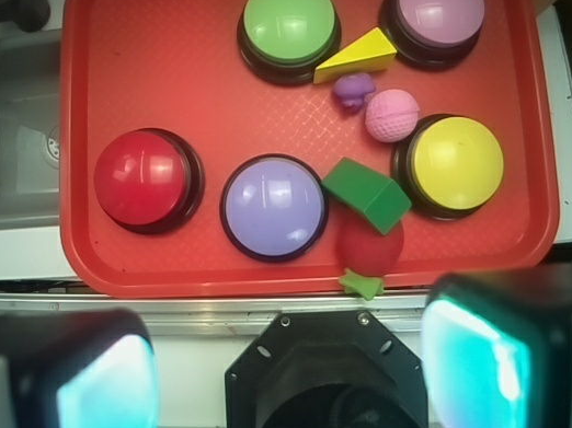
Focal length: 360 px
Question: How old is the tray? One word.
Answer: Unknown

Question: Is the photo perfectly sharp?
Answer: No, it looks a little soft and blurry.

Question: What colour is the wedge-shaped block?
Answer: Yellow

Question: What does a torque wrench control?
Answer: How tightly a fastener is turned

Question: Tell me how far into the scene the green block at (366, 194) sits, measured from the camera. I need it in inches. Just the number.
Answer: 9.5

